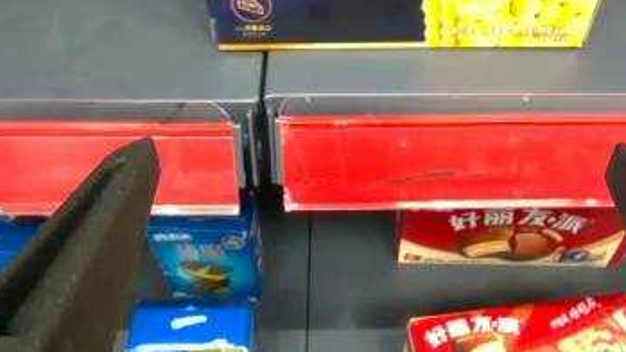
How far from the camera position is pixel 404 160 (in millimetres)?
235

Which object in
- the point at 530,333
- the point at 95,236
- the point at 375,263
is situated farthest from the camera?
the point at 375,263

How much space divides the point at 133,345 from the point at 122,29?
289 mm

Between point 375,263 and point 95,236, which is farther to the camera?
point 375,263

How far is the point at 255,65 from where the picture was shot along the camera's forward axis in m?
0.252

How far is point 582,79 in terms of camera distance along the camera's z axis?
237 mm

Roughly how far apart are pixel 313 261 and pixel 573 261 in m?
0.288

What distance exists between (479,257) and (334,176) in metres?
0.441

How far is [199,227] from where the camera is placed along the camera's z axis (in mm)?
521

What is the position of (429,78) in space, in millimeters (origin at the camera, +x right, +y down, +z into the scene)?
(48, -40, 240)

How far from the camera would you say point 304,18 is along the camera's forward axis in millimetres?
243

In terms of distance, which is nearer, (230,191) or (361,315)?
(230,191)

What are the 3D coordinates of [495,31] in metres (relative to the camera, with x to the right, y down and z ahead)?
(0.078, -0.061, 0.245)

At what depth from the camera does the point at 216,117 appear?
240mm

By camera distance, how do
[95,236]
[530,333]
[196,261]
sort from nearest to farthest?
1. [95,236]
2. [530,333]
3. [196,261]

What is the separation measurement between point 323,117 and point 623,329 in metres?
0.384

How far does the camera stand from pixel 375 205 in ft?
0.795

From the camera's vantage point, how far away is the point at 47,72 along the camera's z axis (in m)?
0.253

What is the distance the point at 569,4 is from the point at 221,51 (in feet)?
0.484

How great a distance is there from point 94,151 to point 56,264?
0.535ft

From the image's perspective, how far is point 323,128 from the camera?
9.08 inches

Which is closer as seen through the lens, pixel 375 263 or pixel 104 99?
pixel 104 99

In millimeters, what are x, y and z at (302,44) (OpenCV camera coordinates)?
(-4, -57, 253)
